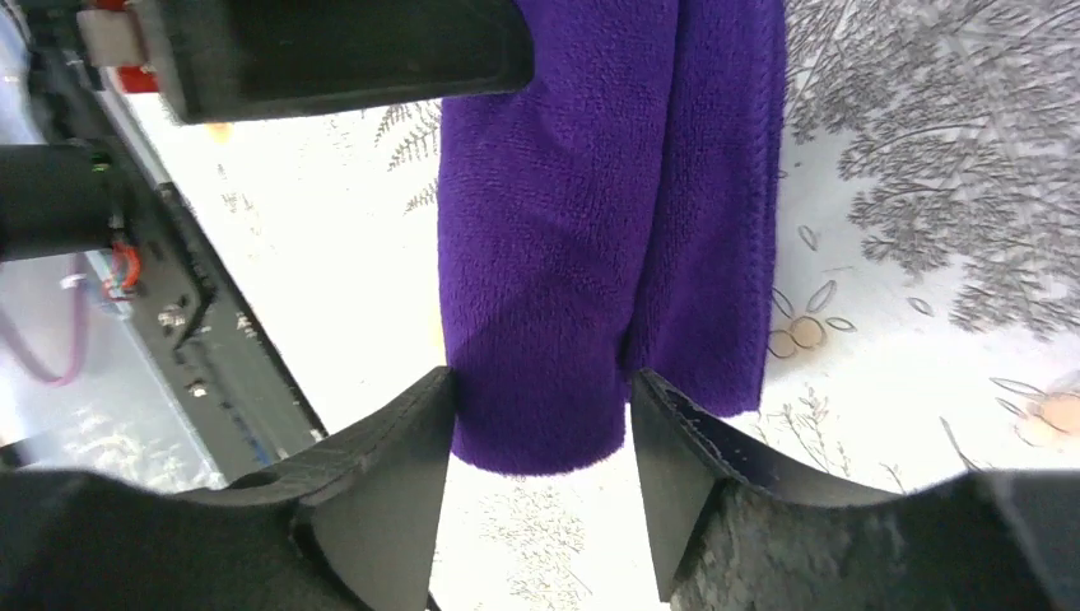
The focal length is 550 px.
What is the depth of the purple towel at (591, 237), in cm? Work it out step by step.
Physical span ≈ 9.1 cm
Edges: (440, 237), (772, 237)
Span in pixels = 772 − 440 = 332 px
Depth = focal length × physical span ÷ span in pixels = 550 × 9.1 ÷ 332 = 15.1 cm
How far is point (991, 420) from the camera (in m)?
0.142
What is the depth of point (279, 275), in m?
0.283
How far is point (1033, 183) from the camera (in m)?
0.127
